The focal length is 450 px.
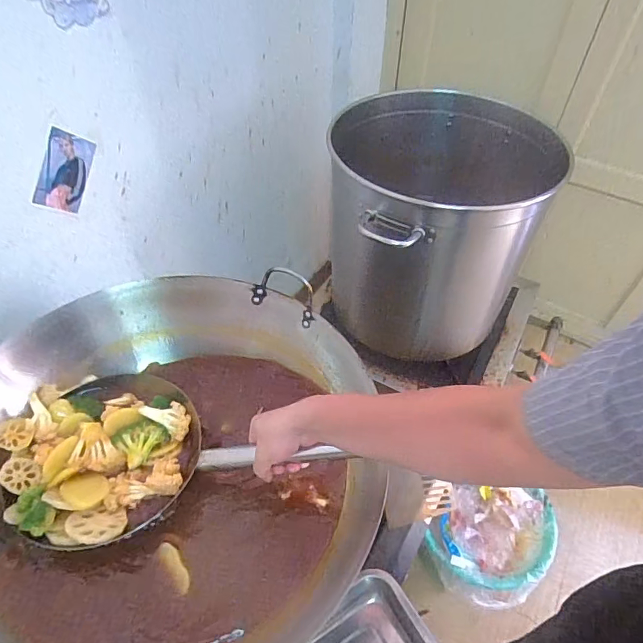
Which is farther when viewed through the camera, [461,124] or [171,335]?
[461,124]

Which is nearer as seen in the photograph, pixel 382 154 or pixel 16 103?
pixel 16 103

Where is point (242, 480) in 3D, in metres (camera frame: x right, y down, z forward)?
(-0.108, 0.218, 0.612)

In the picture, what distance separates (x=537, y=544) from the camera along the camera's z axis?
975mm

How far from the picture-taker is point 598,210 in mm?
1401

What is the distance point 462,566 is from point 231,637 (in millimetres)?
595

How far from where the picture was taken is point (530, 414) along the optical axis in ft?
1.08

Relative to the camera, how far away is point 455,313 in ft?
3.26

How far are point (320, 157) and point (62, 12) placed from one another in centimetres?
76.6

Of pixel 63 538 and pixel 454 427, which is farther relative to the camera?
pixel 63 538

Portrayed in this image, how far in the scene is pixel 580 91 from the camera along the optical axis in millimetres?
941

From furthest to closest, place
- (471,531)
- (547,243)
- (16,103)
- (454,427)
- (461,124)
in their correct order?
1. (547,243)
2. (461,124)
3. (471,531)
4. (16,103)
5. (454,427)

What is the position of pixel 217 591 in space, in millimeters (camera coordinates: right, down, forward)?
(-125, 327, 536)

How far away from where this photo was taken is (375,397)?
0.48m

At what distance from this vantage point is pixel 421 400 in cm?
44.3

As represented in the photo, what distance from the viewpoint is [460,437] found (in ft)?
1.33

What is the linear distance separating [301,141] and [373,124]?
260 millimetres

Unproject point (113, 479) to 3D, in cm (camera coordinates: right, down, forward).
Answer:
(-26.7, 20.4, 57.9)

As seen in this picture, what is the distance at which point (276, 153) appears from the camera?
4.152 feet

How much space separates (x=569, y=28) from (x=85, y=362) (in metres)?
1.06

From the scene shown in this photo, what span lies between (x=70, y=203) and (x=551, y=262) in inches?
56.27

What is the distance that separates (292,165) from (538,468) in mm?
1143

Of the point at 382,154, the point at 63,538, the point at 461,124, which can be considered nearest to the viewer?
the point at 63,538
